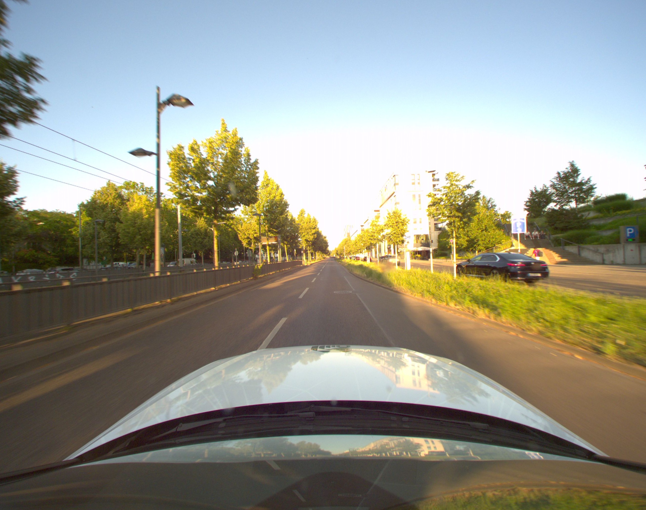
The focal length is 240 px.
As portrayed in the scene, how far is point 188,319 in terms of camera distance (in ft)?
20.0

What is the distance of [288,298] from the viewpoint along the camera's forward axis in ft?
28.8

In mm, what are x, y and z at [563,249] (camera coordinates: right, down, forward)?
(23068, -405, 23639)

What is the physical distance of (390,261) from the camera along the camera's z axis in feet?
110

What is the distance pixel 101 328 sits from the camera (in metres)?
4.96

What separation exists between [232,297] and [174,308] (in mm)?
2732

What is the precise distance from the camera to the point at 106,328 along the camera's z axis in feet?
16.1

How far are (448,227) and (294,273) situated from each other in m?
15.0

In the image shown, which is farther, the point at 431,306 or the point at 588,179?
the point at 588,179

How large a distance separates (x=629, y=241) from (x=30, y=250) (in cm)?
6815

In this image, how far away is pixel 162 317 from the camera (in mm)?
6032

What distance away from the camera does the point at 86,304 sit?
495 cm

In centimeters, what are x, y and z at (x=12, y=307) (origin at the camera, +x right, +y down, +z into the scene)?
(-498, 85, 382)

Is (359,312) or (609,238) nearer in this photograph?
(359,312)

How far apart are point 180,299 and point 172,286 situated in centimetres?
52

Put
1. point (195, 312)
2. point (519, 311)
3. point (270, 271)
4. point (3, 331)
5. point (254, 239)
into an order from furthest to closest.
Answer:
1. point (254, 239)
2. point (270, 271)
3. point (195, 312)
4. point (519, 311)
5. point (3, 331)

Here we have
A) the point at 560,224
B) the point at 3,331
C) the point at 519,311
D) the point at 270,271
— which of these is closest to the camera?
the point at 3,331

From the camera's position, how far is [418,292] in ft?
28.7

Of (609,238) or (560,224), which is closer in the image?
(609,238)

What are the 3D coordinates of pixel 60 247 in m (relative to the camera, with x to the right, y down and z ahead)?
(-45.99, -1.00, 41.66)

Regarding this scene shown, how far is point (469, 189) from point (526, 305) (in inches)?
290

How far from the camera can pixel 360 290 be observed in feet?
35.5

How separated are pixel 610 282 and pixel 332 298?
12648mm
